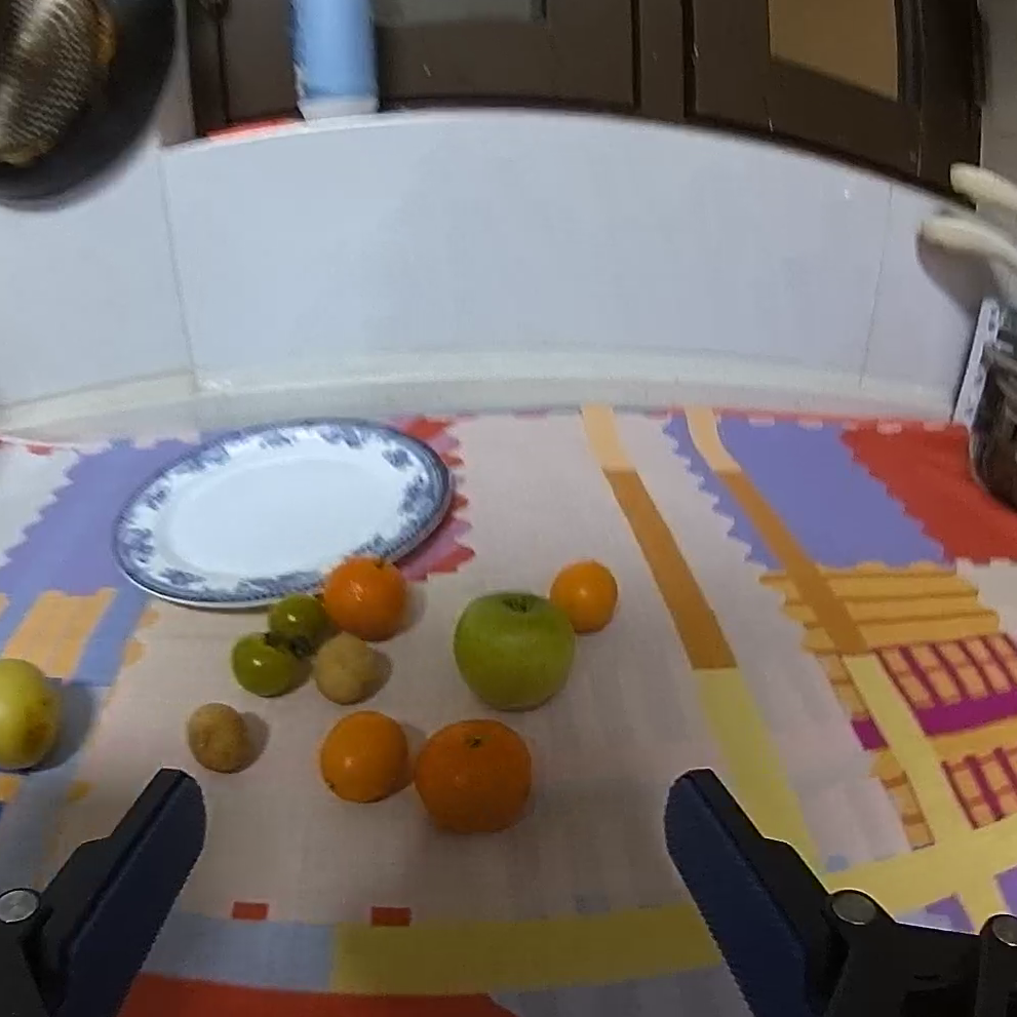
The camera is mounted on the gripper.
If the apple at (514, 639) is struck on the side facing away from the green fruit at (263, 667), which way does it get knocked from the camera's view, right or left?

left

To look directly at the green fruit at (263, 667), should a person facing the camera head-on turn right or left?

right

